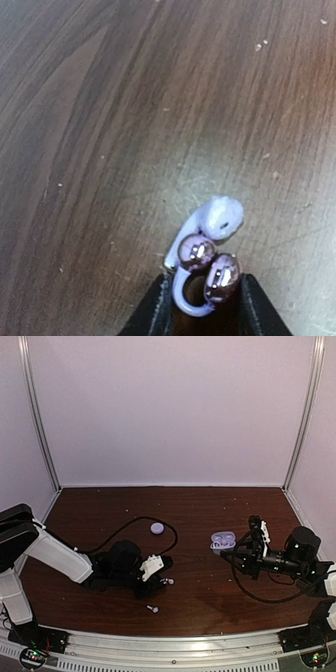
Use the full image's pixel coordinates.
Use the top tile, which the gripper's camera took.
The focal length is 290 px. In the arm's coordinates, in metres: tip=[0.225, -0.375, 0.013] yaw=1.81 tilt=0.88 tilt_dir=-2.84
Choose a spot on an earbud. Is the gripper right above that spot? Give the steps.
Earbud: at (215, 224)
Where the gripper would land: (206, 287)
Offset right in the image: about 0.003 m
Offset up in the image: about 0.021 m
Image right, in the arm's axes = (cos(yaw), sin(yaw)) = (cos(1.81), sin(1.81)) = (-0.237, 0.972)
Image up, in the arm's axes = (-sin(yaw), cos(yaw)) = (-0.972, -0.237)
Move = offset right * image right + offset up * image up = 0.003 * (-0.237, 0.972) + 0.021 * (-0.972, -0.237) = (-0.021, -0.002) m
New position = tip + move = (0.225, -0.375) + (-0.021, -0.002) = (0.204, -0.377) m
Length of the move = sqrt((-0.021)^2 + (-0.002)^2) = 0.021 m
Lined up (within 0.02 m)? 0.021 >= 0.02, so no
